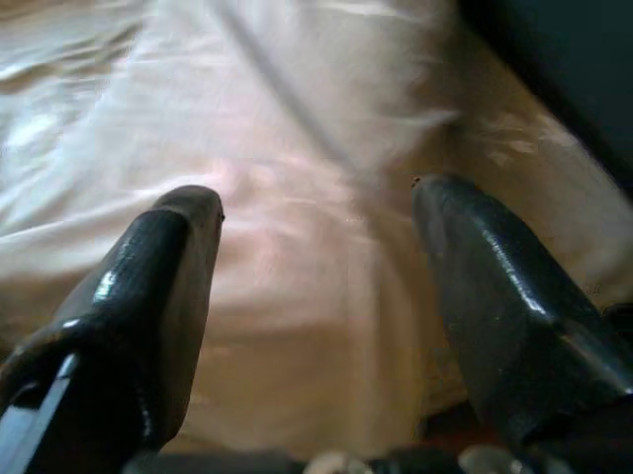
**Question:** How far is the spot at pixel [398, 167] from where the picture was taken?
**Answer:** ~257 millimetres

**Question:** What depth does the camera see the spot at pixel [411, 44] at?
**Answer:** ~328 millimetres

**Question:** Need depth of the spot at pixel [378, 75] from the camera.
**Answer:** ~305 millimetres

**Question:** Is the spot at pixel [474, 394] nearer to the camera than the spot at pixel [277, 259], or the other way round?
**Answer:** The spot at pixel [474, 394]

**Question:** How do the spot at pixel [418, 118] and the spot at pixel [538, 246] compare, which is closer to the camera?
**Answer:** The spot at pixel [538, 246]

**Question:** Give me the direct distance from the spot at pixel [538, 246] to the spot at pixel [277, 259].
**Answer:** ~178 millimetres

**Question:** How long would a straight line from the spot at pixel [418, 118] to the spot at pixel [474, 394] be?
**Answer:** ~243 millimetres

